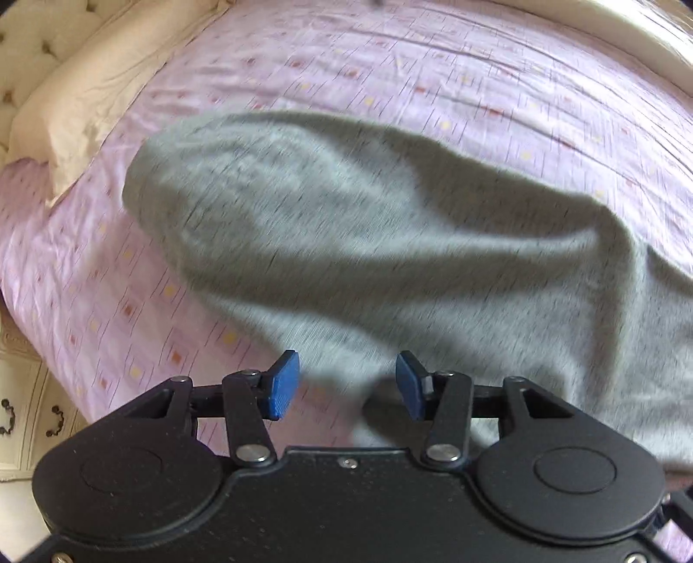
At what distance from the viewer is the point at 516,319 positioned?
0.693 ft

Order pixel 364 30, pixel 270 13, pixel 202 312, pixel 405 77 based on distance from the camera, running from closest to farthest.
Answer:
pixel 202 312
pixel 405 77
pixel 364 30
pixel 270 13

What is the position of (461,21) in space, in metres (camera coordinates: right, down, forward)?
(0.172, -0.405, 0.352)

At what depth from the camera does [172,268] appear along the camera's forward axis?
26.4 centimetres

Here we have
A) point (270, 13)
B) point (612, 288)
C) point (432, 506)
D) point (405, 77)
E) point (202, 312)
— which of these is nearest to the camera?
point (432, 506)

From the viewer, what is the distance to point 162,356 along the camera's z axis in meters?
0.257

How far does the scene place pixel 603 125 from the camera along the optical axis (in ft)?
0.869

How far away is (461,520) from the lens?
4.1 cm

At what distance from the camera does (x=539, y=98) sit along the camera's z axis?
0.937 feet

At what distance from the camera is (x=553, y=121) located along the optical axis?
27.3cm

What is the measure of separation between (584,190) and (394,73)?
247 millimetres

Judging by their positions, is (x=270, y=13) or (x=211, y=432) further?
(x=270, y=13)

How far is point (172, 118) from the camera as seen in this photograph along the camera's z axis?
0.357 m

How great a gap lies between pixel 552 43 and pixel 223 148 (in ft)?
1.651

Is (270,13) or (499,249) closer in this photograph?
(499,249)

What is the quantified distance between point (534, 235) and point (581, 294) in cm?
6.2

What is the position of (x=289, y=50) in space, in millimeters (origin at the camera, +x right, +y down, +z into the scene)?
(-83, -332, 366)

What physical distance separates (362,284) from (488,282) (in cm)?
9.0

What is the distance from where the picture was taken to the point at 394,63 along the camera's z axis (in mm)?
327

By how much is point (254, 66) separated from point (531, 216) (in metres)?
0.399

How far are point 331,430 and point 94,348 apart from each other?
275 mm

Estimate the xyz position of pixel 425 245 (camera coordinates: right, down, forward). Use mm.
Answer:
(56, -29, 232)

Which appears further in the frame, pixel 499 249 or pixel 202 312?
pixel 202 312
